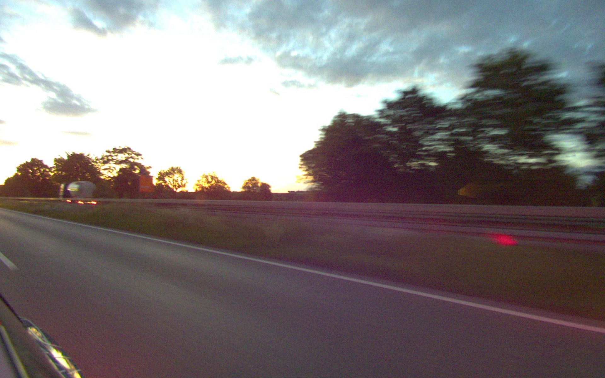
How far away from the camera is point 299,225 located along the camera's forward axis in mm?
9230

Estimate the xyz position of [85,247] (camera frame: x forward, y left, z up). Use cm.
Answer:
(894, 604, -163)

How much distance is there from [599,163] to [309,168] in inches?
811

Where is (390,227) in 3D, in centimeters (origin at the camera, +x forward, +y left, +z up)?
(824, -244, -102)

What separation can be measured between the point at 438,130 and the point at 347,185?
7.44 m

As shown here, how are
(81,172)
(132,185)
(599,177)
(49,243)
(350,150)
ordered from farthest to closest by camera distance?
(81,172) > (132,185) > (350,150) > (599,177) > (49,243)

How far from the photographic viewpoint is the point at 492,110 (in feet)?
57.6

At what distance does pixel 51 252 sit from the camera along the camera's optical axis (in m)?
8.11

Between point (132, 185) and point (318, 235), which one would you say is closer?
point (318, 235)

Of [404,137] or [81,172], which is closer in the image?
[404,137]

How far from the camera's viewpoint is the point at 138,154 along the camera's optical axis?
187 feet

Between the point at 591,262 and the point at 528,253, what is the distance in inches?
35.3

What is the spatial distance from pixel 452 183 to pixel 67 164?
247 ft

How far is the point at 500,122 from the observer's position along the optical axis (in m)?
17.0

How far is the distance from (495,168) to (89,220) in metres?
22.0

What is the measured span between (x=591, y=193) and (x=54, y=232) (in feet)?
79.3

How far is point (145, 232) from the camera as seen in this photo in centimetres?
1157

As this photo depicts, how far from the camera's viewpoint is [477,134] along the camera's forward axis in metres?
17.4

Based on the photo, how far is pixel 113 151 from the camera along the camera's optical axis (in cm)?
5432

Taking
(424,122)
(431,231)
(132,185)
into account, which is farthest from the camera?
(132,185)

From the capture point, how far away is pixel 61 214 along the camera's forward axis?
21.8 meters

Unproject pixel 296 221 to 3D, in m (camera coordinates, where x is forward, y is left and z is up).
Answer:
(10.12, 0.04, -1.06)

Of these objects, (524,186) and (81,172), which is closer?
(524,186)
